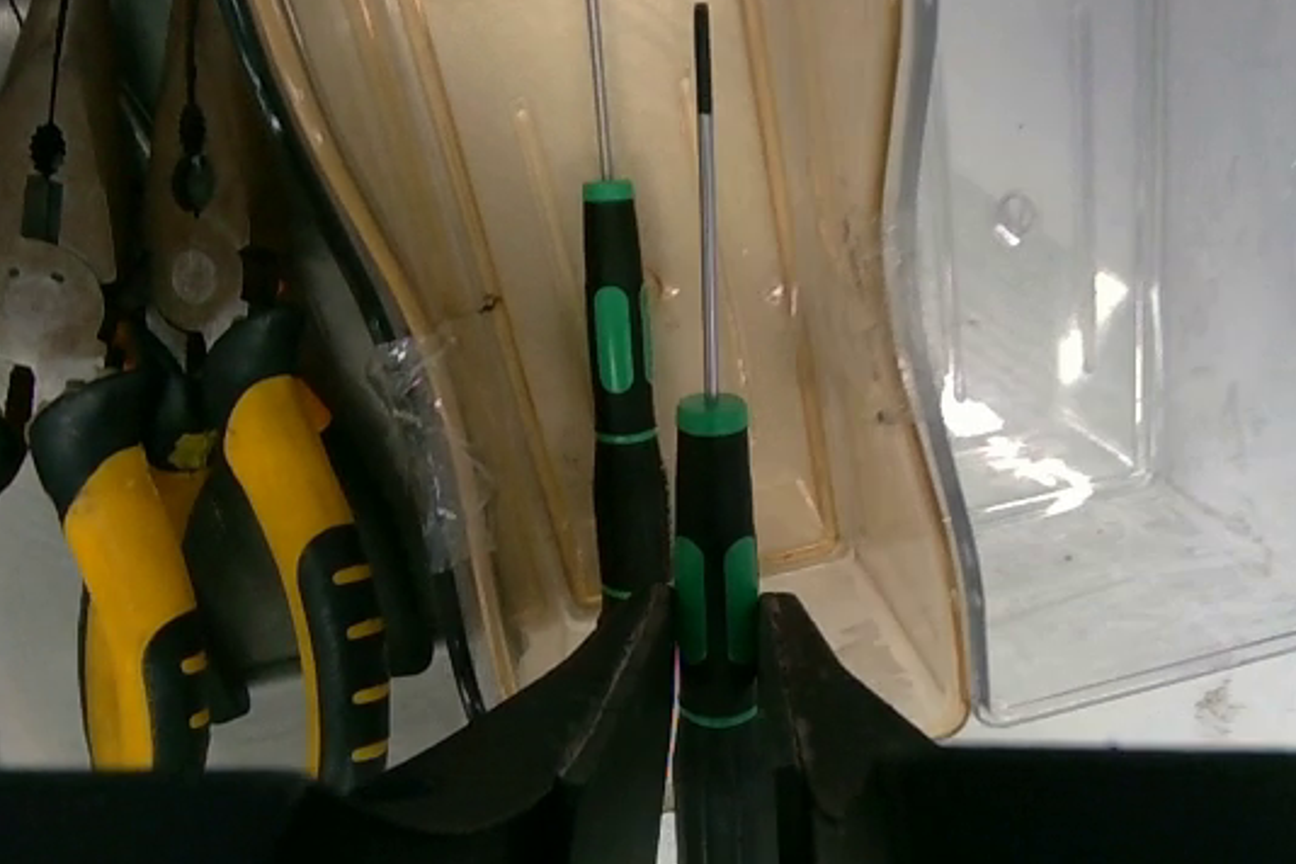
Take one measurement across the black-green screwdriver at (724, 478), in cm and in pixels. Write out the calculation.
Actual span: about 1.1 cm
Opposite edges: (678, 479), (751, 478)
Span in pixels = sqrt((751 - 678)^2 + (479 - 478)^2) = 73 px
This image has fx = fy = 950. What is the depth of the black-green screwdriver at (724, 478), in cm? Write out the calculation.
Distance = focal length * actual span / span in pixels = 950 * 1.1 / 73 = 14.3 cm
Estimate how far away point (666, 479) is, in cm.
18.6
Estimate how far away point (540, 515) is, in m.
0.210
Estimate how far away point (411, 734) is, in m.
0.229
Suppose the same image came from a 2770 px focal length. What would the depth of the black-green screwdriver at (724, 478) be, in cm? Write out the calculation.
Distance = focal length * actual span / span in pixels = 2770 * 1.1 / 73 = 41.7 cm
